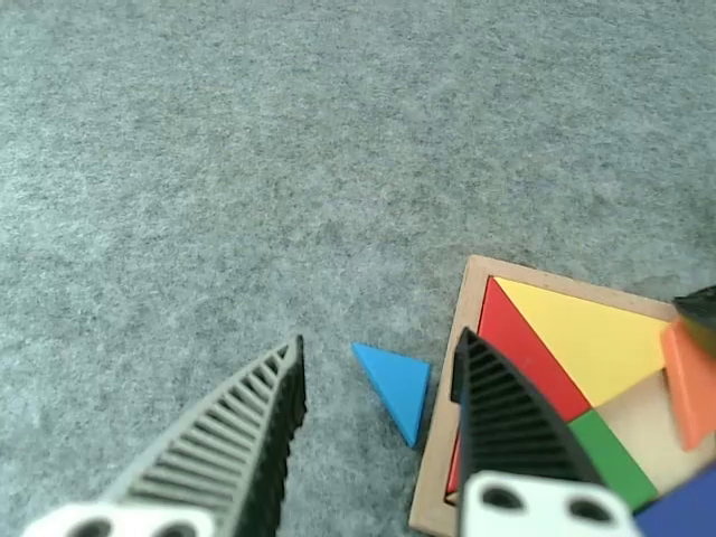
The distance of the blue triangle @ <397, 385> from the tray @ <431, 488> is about 1.6 in.
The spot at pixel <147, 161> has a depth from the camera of 10.7 in.
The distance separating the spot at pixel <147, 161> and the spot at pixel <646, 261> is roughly 10.3 in.
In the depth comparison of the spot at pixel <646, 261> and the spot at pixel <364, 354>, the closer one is the spot at pixel <364, 354>.
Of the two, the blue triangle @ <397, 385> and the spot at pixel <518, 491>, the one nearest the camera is the spot at pixel <518, 491>.
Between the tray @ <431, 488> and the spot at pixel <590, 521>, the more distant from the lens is the tray @ <431, 488>.
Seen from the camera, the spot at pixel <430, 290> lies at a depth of 9.3 in.
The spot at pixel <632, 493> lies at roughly 7.1 in from the camera.
